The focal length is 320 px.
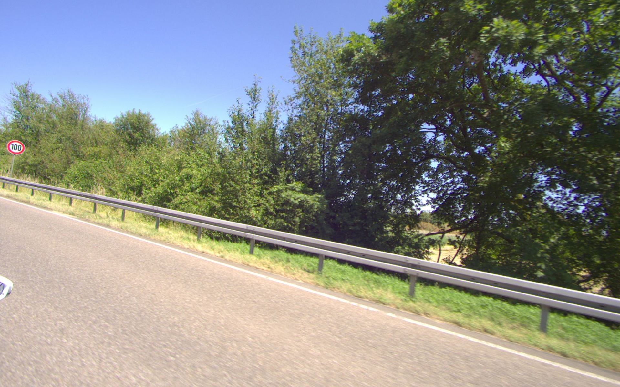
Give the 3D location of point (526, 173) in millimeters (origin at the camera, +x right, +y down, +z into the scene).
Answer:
(6755, -886, 10013)

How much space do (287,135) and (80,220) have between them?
7.60m

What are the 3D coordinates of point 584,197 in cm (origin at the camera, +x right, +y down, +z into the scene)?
(719, -12, 840)

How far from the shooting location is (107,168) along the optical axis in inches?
695

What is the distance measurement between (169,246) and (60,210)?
275 inches

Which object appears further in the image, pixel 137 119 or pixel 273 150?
pixel 137 119

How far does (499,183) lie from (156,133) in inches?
771

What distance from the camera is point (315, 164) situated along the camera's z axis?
11327mm

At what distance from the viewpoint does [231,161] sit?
13.6 meters

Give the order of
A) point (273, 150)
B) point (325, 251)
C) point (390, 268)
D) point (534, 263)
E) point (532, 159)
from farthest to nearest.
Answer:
point (273, 150)
point (532, 159)
point (534, 263)
point (325, 251)
point (390, 268)

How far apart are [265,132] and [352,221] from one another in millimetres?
5319

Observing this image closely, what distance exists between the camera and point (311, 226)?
406 inches

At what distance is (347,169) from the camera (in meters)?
10.5

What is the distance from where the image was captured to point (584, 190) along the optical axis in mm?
7363

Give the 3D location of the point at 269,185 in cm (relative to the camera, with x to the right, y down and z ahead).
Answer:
(-160, -62, 1223)

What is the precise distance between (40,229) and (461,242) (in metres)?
13.7

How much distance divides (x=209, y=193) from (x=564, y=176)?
1232 centimetres

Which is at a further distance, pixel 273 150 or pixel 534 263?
pixel 273 150

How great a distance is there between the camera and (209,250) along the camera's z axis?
792 centimetres

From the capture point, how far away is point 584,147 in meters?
7.02

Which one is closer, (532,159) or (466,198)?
(532,159)

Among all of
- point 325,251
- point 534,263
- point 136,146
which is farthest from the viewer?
point 136,146

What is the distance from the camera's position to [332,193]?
35.1 feet
